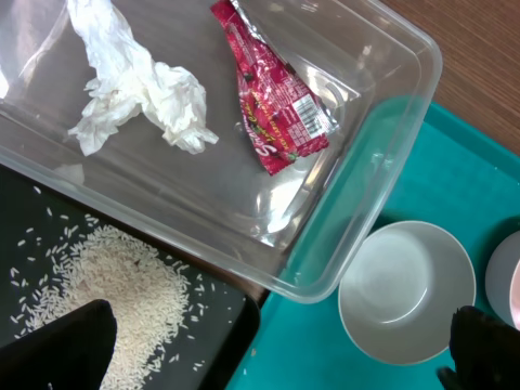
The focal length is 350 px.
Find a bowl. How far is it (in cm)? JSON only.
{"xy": [407, 285], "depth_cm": 33.2}
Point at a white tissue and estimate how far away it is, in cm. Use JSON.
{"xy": [138, 85], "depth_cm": 23.9}
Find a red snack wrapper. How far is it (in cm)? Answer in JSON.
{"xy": [287, 120], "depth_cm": 28.4}
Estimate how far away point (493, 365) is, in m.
0.078
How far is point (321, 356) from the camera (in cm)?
32.7
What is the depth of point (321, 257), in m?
0.249
